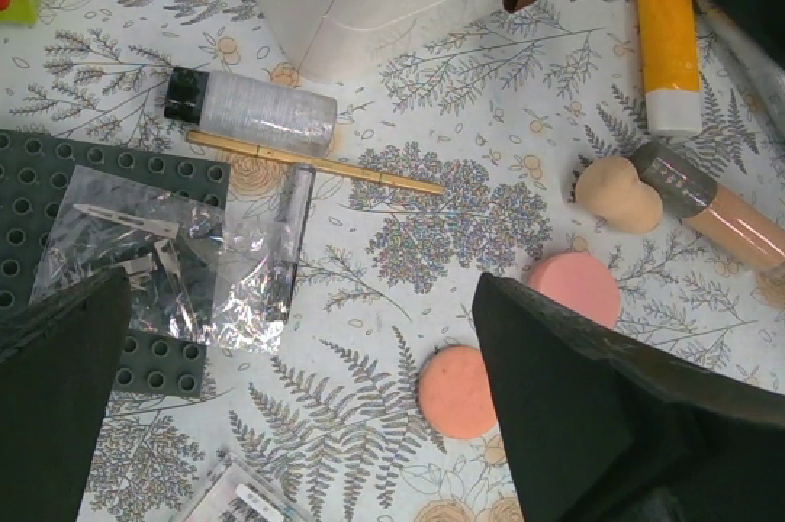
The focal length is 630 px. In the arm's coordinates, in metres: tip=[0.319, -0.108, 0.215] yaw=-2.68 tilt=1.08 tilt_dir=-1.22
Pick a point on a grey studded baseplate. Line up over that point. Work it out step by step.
Grey studded baseplate: pixel (31, 161)
Spot straight below the gripper: (232, 314)
Offset right in the picture: about -0.107 m
Offset up in the picture: about 0.077 m
Picture right, in the arm's axes = (cos(yaw), sin(yaw)) = (cos(-2.68), sin(-2.68)) = (-0.895, -0.445)
Picture up, in the arm's axes = (-sin(yaw), cos(yaw)) = (0.445, -0.895)
Move = offset right * picture right + offset up * picture up = -0.107 * (-0.895, -0.445) + 0.077 * (0.445, -0.895) = (0.130, -0.021) m
New position = tip + move = (0.319, -0.108) + (0.130, -0.021) = (0.449, -0.129) m
Distance to move = sqrt(0.130^2 + (-0.021)^2) = 0.132 m
Lined up to begin with (within 0.02 m)? 0.132 >= 0.02, so no
